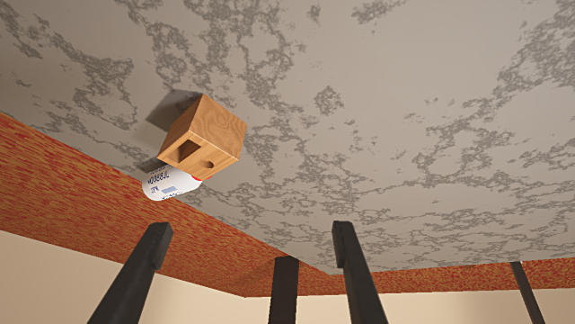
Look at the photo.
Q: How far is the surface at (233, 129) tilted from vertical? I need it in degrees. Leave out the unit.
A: 0
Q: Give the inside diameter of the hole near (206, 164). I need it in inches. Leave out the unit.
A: 0.6
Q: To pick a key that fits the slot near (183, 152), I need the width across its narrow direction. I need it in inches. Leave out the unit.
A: 0.6
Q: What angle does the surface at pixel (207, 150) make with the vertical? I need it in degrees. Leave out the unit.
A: 90
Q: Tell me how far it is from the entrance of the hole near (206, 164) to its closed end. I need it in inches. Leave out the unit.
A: 0.3
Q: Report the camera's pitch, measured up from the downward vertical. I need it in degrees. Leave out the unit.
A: 55
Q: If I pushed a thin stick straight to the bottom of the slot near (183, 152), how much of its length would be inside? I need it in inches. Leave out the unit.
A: 0.8
